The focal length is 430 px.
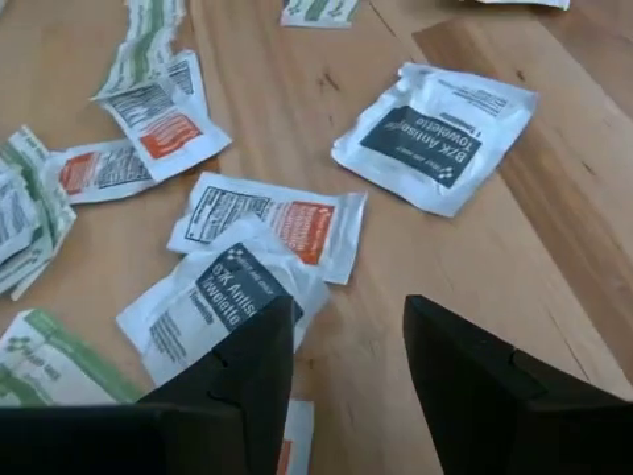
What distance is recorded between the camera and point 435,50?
0.164m

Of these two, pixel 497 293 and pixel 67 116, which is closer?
pixel 497 293

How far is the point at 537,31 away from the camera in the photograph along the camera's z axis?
158 millimetres

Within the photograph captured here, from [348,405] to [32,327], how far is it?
108 mm

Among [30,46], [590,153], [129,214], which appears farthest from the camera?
[30,46]

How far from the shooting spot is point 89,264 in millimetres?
149

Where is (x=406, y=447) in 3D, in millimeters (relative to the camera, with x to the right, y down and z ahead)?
(22, 51, 103)

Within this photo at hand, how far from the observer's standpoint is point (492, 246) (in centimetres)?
12.3

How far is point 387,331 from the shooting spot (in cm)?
11.8

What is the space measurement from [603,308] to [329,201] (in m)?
0.082

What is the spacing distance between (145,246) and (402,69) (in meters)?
0.115

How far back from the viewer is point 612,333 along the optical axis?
4.15 inches

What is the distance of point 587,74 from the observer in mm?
144

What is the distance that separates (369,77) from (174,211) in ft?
0.295

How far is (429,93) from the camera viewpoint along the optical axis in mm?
151

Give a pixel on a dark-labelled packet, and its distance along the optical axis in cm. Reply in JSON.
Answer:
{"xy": [219, 293], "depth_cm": 13.2}

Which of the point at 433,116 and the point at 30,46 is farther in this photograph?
the point at 30,46

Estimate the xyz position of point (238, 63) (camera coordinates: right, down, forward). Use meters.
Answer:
(-0.034, -0.076, 0.186)
